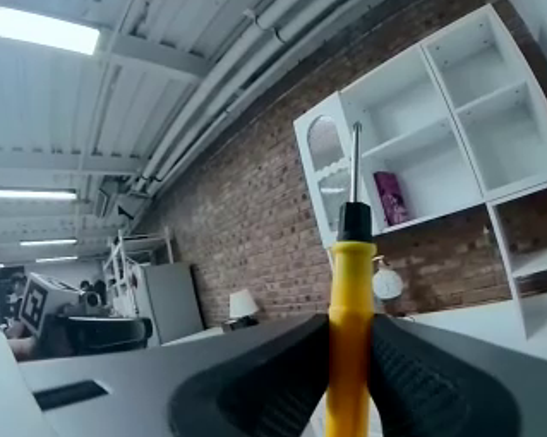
<question>What's the z-distance of pixel <419, 300> from the camera (meters)?</question>
<answer>That's 1.128 m.</answer>
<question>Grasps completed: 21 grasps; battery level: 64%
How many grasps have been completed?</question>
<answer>21 grasps</answer>
<question>Which object, pixel <532, 127> or the screwdriver at <347, 333>, has more distance to the camera?</question>
<answer>That's pixel <532, 127>.</answer>
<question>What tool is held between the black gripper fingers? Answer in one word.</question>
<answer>Screwdriver</answer>
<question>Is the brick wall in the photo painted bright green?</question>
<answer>No, the brick wall is brown.</answer>
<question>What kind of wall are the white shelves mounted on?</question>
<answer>A brick wall</answer>
